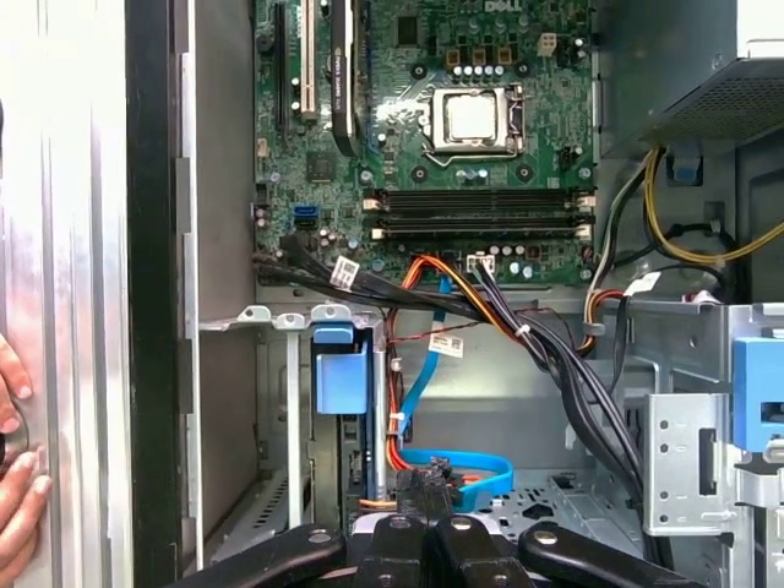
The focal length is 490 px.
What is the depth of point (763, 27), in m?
0.204
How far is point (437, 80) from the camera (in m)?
0.348
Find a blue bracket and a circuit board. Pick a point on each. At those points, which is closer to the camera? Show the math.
Blue bracket: pixel (757, 358), depth ≈ 19.3 cm
Circuit board: pixel (467, 143), depth ≈ 34.4 cm
Compare the depths: 19.3 < 34.4
Closer: blue bracket
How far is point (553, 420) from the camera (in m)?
0.367
